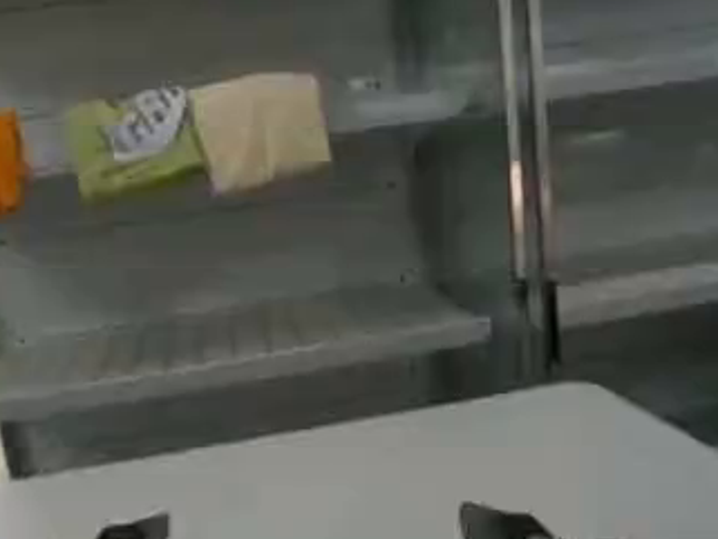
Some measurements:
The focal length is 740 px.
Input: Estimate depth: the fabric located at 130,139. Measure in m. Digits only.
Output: 1.098
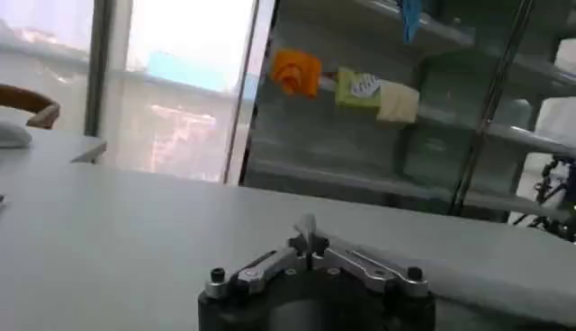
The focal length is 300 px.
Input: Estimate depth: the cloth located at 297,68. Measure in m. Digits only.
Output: 1.078
